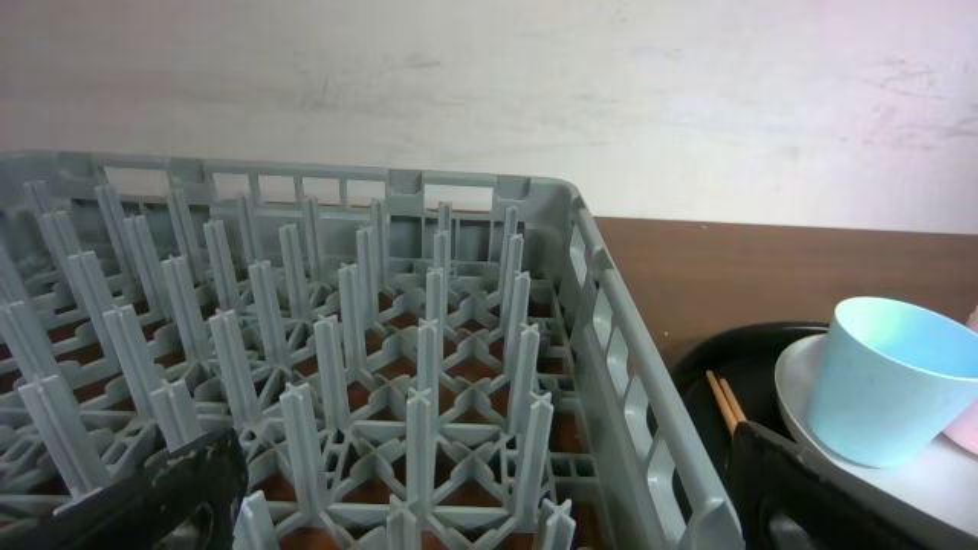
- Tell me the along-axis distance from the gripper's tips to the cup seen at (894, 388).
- ~0.141 m
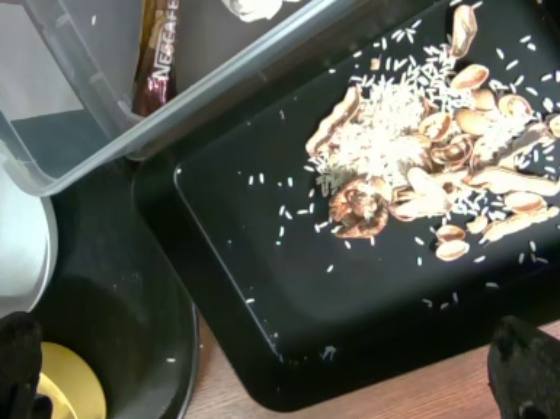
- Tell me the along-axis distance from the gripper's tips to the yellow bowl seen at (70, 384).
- ~0.185 m
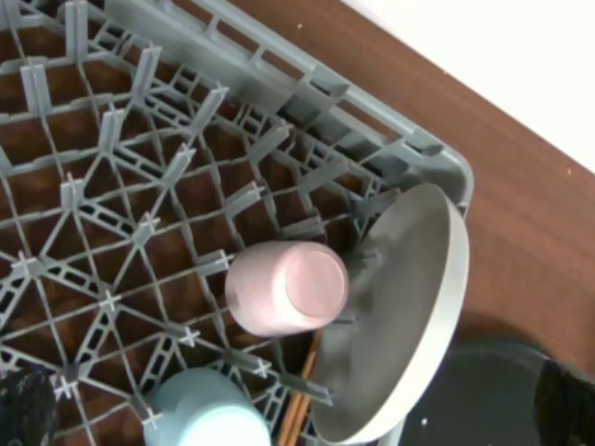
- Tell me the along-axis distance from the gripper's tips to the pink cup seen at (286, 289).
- ~0.195 m
